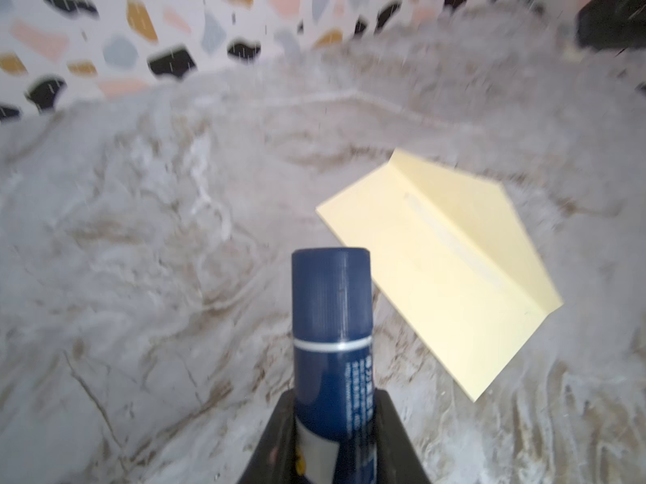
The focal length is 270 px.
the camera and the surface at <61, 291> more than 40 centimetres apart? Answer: No.
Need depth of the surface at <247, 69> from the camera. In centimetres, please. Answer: Approx. 40.2 centimetres.
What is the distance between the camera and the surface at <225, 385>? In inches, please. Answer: Approx. 8.5 inches.
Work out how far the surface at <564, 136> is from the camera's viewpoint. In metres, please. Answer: Approx. 0.349 metres.
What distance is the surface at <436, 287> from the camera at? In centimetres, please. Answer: Approx. 25.3 centimetres.
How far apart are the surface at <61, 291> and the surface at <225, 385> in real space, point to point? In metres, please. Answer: Approx. 0.170 metres.
